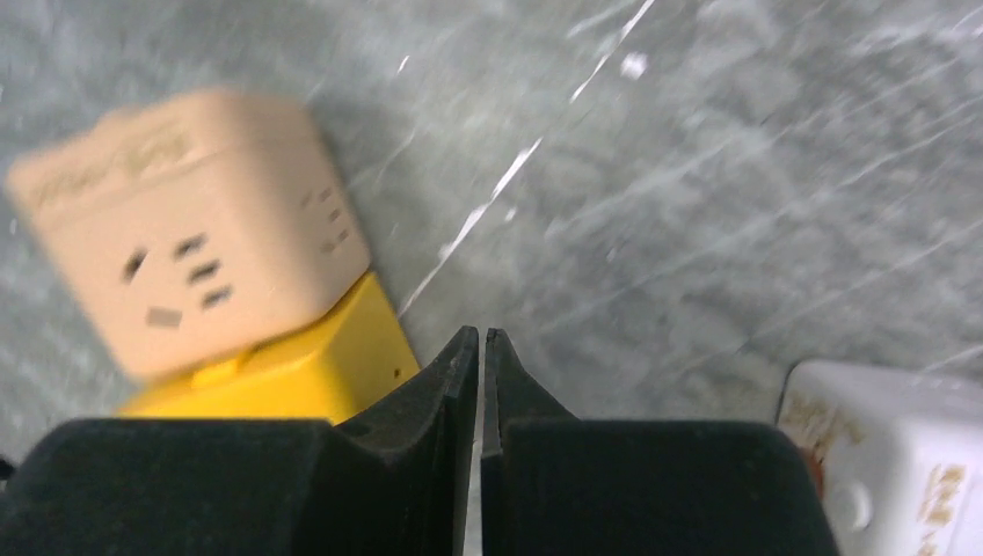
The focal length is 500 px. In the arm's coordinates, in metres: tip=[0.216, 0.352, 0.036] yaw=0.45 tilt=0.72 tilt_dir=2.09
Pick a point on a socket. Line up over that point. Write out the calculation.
Socket: pixel (186, 209)
Where the gripper would land: (488, 318)
Offset right in the picture ≈ -0.061 m
Offset up in the picture ≈ 0.039 m
Picture right, in the arm's axes = (cos(yaw), sin(yaw)) = (cos(0.45), sin(0.45)) = (0.900, 0.435)
Picture up, in the arm's axes = (-sin(yaw), cos(yaw)) = (-0.435, 0.900)
Move = offset right · picture right + offset up · picture up = -0.061 · (0.900, 0.435) + 0.039 · (-0.435, 0.900) = (-0.072, 0.009) m
New position = tip + move = (0.216, 0.352) + (-0.072, 0.009) = (0.144, 0.361) m
Length of the move = √((-0.072)² + 0.009²) = 0.073 m
Already lined up (within 0.02 m)? 0.073 ≥ 0.02, so no
